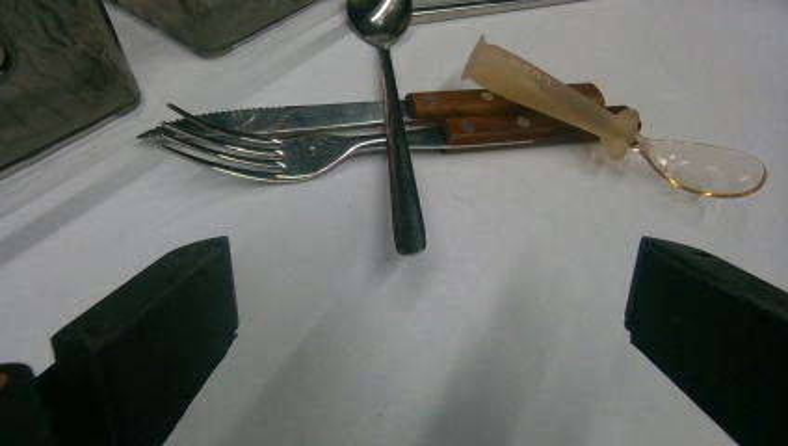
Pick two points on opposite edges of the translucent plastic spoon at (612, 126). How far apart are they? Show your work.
Actual size ≈ 12.7 cm
Endpoints: (467, 62), (757, 191)
Apparent size = √((757 − 467)² + (191 − 62)²) = 317 px
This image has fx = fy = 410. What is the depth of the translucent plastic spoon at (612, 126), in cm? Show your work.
Distance from the camera = focal length × actual size ÷ apparent size = 410 × 12.7 ÷ 317 = 16.4 cm
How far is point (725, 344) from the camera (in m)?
0.07
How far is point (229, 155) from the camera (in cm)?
15.4
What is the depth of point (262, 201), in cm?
14.9
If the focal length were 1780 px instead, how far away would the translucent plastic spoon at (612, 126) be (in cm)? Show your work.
Distance from the camera = focal length × actual size ÷ apparent size = 1780 × 12.7 ÷ 317 = 71.3 cm
